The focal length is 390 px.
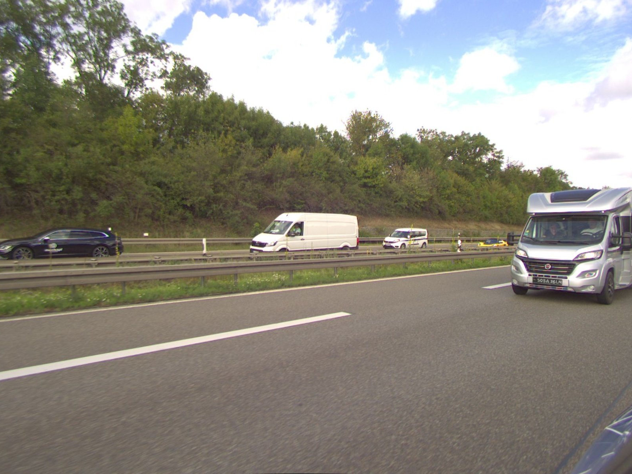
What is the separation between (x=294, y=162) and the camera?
3776 centimetres

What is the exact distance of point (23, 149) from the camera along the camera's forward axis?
2057 centimetres

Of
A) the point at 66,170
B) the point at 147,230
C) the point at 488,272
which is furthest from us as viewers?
the point at 147,230

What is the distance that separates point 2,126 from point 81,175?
4654 mm

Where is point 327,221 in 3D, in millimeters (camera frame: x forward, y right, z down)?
(21405, 613, -812)

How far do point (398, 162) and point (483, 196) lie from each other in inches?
782

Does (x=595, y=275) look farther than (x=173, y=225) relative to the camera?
No

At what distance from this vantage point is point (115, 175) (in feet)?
79.9

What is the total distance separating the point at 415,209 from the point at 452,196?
988 centimetres

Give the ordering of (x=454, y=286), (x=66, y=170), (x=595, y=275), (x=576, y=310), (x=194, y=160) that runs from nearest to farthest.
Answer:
(x=576, y=310) < (x=595, y=275) < (x=454, y=286) < (x=66, y=170) < (x=194, y=160)

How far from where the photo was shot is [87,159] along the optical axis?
23544 millimetres

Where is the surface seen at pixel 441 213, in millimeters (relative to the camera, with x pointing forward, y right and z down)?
(56045, 17637, -3138)

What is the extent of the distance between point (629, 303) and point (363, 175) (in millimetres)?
36758

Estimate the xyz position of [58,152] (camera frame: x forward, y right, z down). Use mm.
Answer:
(23707, -15966, -5023)

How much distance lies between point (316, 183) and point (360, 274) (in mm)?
24993

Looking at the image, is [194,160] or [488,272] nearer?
[488,272]

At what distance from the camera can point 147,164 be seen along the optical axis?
26726mm

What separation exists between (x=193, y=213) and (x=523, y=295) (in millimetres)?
23866

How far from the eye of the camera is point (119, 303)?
804 centimetres

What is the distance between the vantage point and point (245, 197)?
1268 inches

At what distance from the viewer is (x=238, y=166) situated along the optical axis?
32517 mm

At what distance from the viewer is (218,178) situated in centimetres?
2991

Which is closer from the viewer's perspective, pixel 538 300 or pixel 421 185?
pixel 538 300
